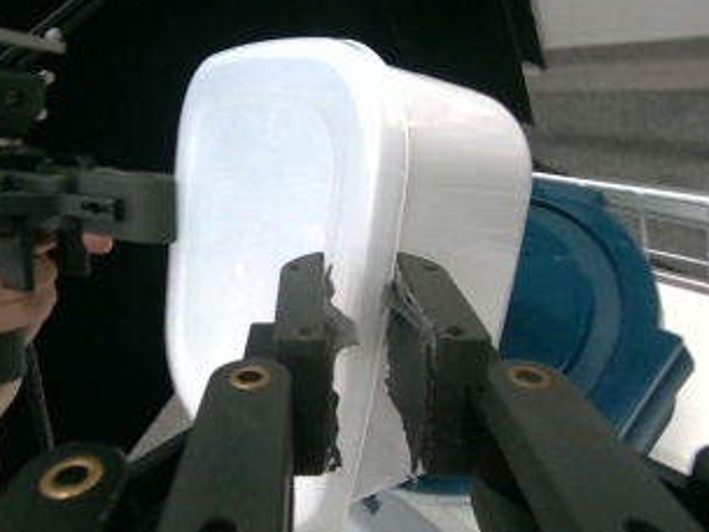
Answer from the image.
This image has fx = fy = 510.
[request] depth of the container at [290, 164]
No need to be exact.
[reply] approx. 0.15 m
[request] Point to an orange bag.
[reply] I can't see the orange bag here.
